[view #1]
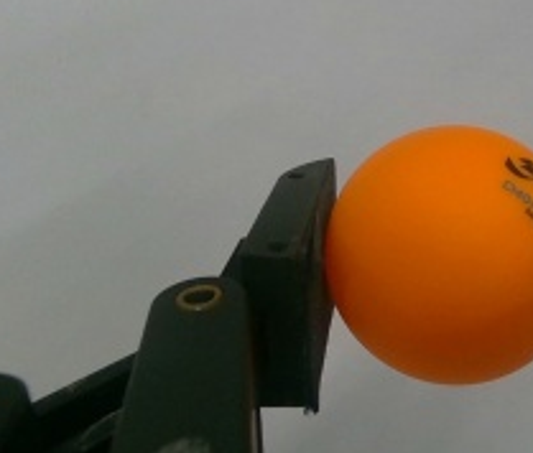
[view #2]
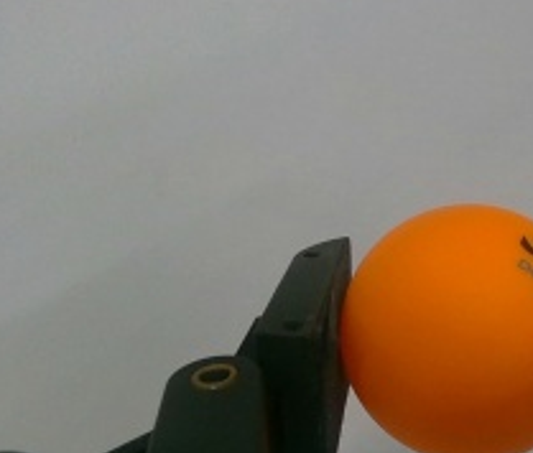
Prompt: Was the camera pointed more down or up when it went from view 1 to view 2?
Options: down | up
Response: up

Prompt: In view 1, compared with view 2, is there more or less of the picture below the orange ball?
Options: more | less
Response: more

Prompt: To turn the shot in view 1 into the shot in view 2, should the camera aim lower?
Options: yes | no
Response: no

